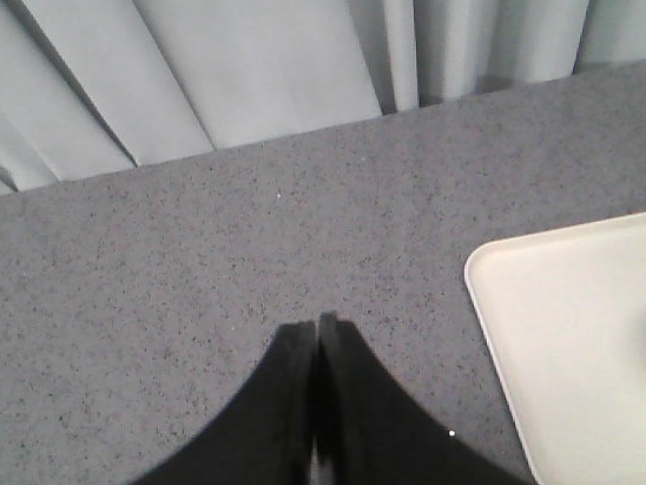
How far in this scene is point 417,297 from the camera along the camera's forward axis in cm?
50.8

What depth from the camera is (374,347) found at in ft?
1.605

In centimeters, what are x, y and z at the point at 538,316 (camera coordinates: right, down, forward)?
(17.6, 6.1, 48.1)

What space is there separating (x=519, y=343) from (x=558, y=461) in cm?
9.1

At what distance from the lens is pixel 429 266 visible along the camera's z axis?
0.524 meters

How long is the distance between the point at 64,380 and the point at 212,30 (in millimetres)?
344

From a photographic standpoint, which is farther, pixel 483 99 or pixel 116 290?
pixel 483 99

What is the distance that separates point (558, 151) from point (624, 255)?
128mm

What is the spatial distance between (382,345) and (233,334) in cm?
13.1

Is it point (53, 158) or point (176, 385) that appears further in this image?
point (53, 158)

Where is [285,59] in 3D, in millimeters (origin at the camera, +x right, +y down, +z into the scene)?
(-36, -178, 558)

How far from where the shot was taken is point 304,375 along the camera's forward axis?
0.097 metres

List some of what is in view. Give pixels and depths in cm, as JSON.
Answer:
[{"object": "plate", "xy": [574, 335], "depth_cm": 46.7}]

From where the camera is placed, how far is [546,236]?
51.2 centimetres

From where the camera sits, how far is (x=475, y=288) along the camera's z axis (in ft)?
1.641

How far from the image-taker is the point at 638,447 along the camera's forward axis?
414 mm

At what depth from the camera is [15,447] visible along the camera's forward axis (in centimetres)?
48.2

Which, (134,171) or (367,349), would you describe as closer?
(367,349)
